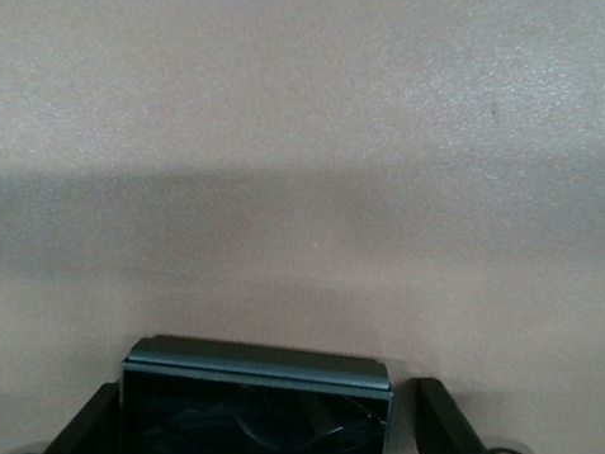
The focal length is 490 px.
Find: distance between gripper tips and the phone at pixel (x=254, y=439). 1.5 inches
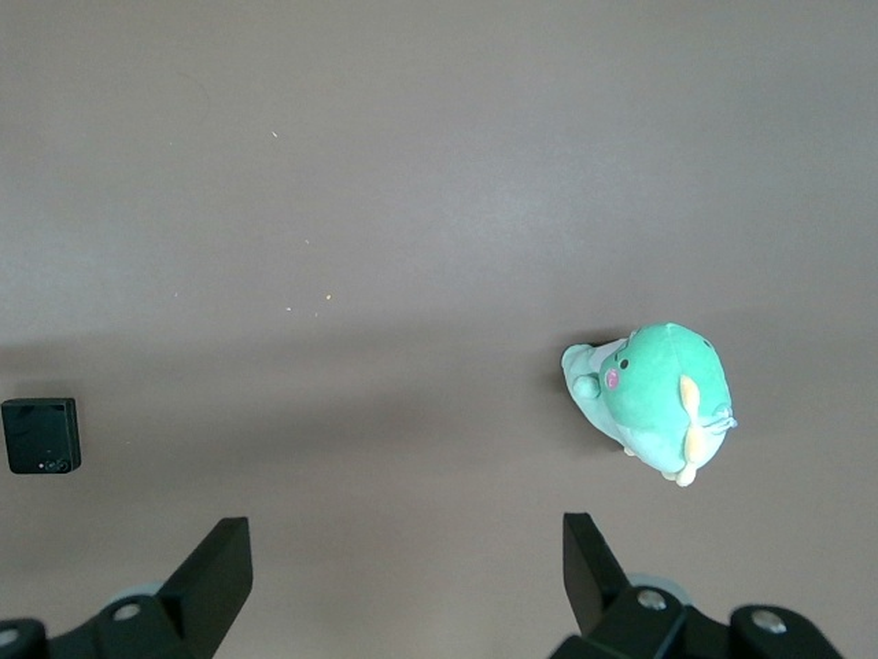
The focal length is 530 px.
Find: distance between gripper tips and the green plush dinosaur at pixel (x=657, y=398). 11.5 inches
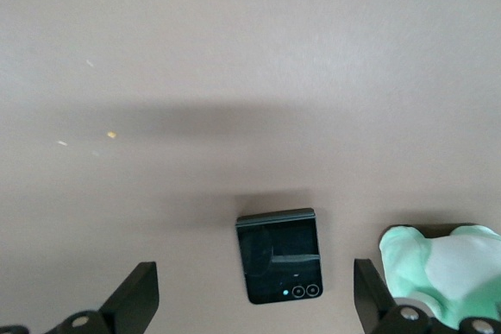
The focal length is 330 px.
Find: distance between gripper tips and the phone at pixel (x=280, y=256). 5.4 inches
